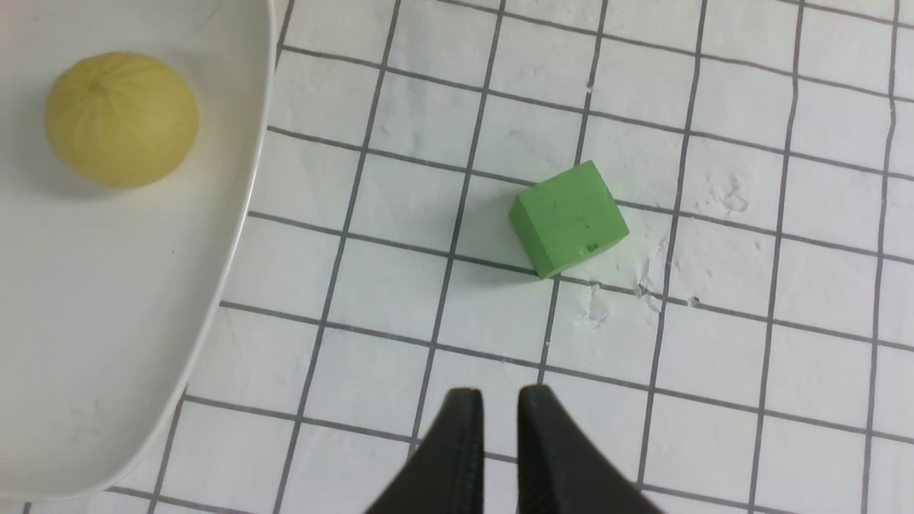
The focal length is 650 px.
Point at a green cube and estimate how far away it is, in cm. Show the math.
Position in the image: (566, 216)
Opposite edges: (521, 242), (612, 197)
Apparent size = sqrt((612 - 521)^2 + (242 - 197)^2) = 102 px
Real size ≈ 4.3 cm
Depth = focal length * real size / apparent size = 650 * 4.3 / 102 = 27.4 cm
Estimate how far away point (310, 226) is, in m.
0.285
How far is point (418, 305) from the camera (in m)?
0.281
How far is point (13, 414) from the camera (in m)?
0.258
